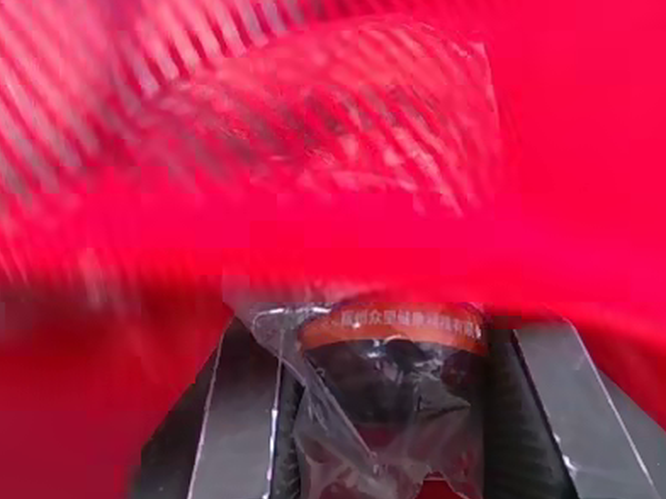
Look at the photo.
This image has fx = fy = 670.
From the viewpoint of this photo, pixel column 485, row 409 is 75mm away.
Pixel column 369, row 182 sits 84mm from the camera.
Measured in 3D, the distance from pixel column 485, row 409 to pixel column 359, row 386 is 15mm.
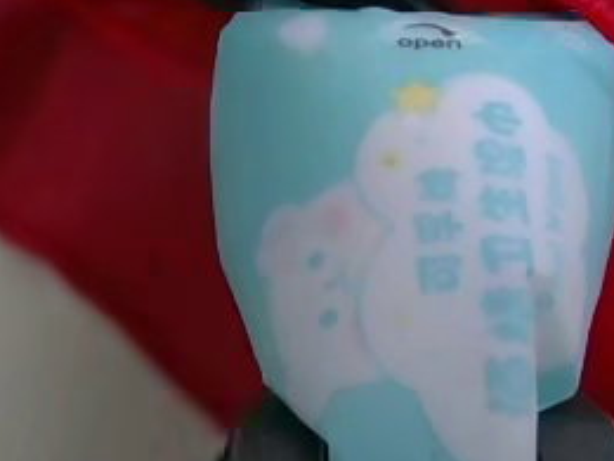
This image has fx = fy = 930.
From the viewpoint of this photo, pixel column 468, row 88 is 76mm away.
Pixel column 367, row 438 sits 63mm from the camera.
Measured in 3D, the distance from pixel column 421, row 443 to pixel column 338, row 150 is 25mm.
